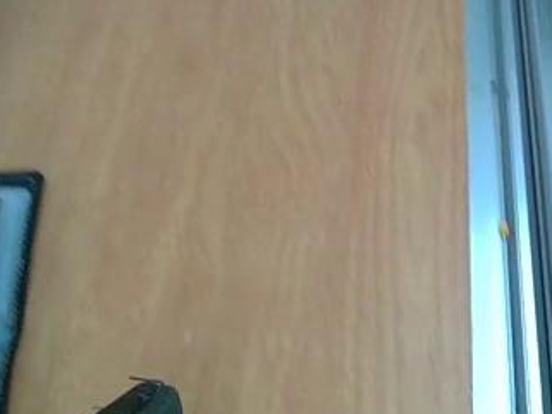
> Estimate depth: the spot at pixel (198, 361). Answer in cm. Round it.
about 27cm
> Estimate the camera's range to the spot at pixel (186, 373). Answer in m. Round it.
about 0.27m
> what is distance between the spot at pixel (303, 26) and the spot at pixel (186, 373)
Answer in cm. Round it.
about 19cm
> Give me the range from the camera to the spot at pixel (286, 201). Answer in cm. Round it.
about 30cm
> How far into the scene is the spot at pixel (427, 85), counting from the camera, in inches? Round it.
about 13in
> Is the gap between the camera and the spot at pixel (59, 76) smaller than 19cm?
no
